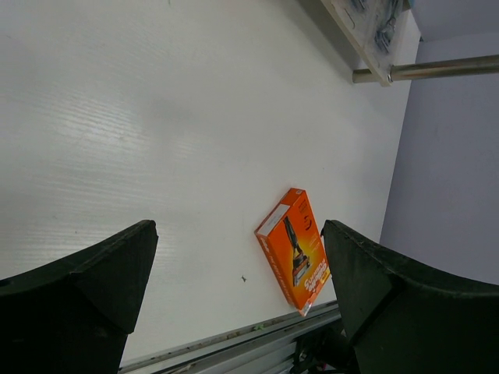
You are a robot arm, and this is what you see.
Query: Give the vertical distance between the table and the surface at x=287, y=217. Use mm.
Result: 24 millimeters.
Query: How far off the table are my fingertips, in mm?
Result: 156 millimeters.
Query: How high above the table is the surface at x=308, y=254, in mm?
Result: 24 millimeters.
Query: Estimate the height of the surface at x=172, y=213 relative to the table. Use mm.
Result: 0 millimeters.
